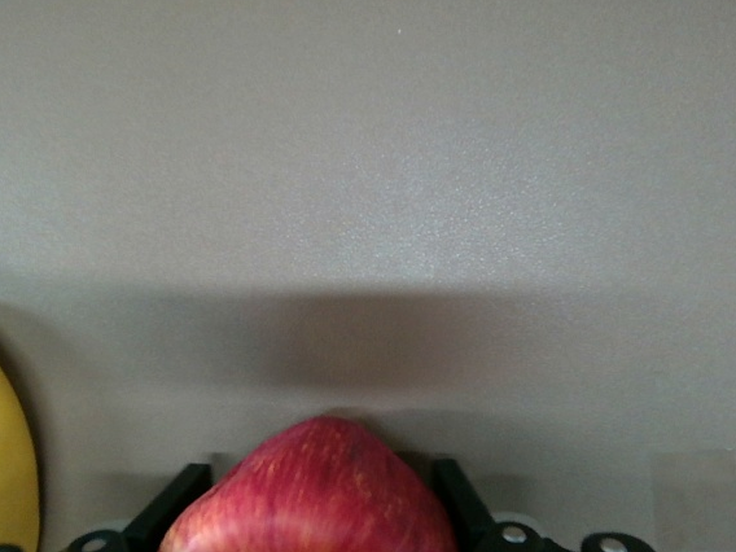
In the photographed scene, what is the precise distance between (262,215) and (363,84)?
5.0 centimetres

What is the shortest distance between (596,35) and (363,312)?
0.106 m

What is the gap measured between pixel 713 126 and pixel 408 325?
10.5 cm

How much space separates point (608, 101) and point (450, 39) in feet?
0.163

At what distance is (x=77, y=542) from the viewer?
0.107 meters

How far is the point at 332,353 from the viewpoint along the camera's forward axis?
0.152 m

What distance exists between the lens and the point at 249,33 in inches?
6.13

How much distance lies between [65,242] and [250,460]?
9.7 cm

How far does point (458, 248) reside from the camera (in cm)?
15.1

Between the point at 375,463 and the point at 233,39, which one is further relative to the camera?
the point at 233,39

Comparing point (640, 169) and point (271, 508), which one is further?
point (640, 169)

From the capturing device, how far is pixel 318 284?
6.02 inches

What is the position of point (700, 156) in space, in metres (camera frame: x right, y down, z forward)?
(0.096, -0.034, 0.147)

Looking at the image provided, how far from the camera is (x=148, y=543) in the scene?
0.111 m

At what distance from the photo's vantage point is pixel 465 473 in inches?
5.88

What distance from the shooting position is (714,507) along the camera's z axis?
145 millimetres

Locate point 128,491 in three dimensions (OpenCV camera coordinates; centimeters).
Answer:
(-7.6, 6.9, 15.5)

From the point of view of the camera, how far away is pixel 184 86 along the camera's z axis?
157 mm

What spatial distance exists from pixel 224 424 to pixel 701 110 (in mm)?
169

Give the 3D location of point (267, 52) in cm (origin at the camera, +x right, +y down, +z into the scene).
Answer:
(-3.1, -6.9, 15.5)

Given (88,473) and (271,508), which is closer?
(271,508)
